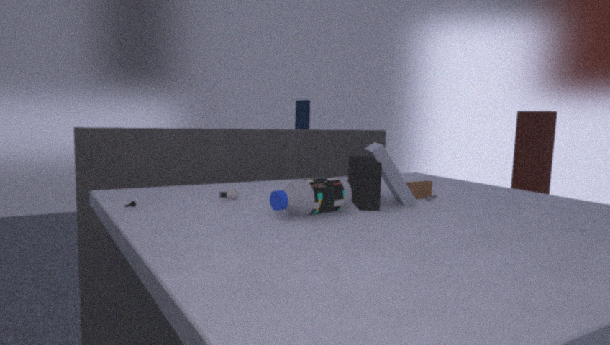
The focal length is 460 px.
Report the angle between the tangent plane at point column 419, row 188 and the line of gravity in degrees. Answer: Approx. 0 degrees
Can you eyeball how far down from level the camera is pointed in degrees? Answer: Approx. 7 degrees
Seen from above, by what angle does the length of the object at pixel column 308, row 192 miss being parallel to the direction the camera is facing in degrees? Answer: Approx. 52 degrees
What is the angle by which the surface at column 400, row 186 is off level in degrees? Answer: Approx. 90 degrees
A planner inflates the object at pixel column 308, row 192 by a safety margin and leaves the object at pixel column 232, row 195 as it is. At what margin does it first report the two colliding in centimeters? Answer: Approx. 13.4 centimeters
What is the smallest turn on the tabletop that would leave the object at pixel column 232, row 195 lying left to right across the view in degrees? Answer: Approx. 21 degrees
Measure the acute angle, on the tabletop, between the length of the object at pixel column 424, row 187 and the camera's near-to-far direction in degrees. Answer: Approx. 57 degrees
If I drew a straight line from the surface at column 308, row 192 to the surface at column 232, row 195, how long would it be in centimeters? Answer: Approx. 19.1 centimeters
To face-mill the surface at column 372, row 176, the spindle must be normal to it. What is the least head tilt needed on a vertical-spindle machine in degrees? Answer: Approx. 90 degrees
